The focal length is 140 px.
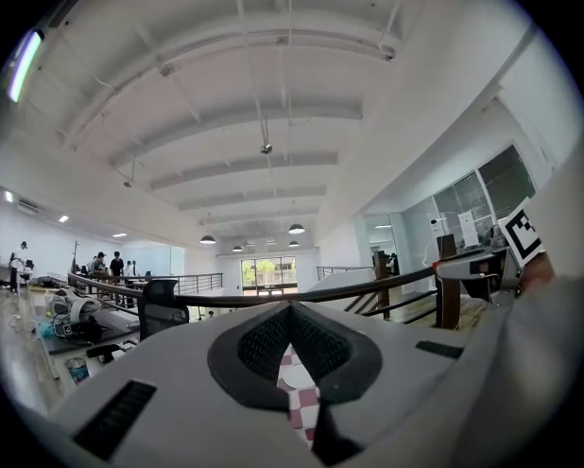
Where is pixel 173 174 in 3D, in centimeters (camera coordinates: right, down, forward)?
(-344.2, -174.5, 326.7)

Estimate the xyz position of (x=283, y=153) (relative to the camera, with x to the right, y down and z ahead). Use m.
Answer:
(-0.196, -2.008, 3.293)

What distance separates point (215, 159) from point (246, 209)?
2.718 metres

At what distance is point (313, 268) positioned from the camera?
7.168 metres

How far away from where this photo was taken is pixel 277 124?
2145 millimetres

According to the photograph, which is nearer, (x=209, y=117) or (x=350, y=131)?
(x=209, y=117)

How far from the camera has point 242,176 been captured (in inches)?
152.63

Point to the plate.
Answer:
[298, 378]

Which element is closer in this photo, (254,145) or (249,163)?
(254,145)

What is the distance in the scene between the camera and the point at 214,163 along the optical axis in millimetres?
3256

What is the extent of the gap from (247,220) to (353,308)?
5304 millimetres

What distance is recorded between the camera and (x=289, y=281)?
7001mm

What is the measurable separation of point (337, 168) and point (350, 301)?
11.134 ft

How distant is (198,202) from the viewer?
481.3 centimetres

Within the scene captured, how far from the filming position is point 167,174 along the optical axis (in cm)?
320.5

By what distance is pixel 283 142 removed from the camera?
9.568ft

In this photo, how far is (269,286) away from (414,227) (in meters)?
6.486

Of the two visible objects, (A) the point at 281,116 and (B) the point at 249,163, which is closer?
(A) the point at 281,116
